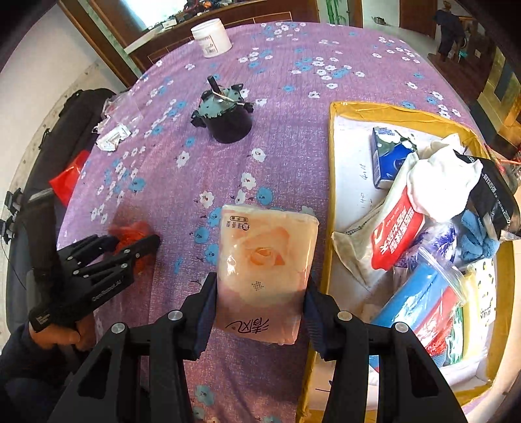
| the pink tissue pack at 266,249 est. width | 48 millimeters |
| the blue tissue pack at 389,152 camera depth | 160 millimeters |
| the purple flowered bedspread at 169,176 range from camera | 259 millimeters |
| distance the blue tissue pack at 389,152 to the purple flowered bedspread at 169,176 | 277 millimeters |
